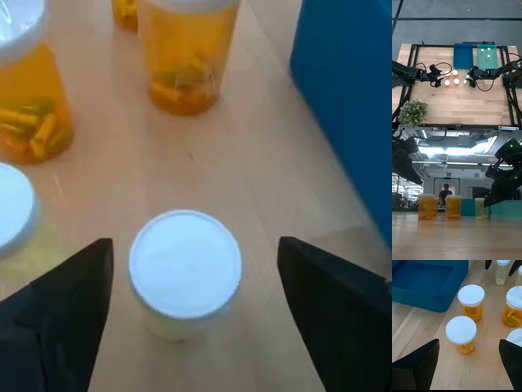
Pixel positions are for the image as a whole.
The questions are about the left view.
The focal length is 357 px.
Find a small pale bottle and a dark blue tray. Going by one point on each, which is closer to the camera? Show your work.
Small pale bottle: pixel (184, 267), depth ≈ 8.1 cm
Dark blue tray: pixel (389, 120), depth ≈ 13.2 cm
Compare the depths: 8.1 < 13.2
Closer: small pale bottle
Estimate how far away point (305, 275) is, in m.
0.09
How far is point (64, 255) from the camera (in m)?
0.14
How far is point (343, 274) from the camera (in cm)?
8.0
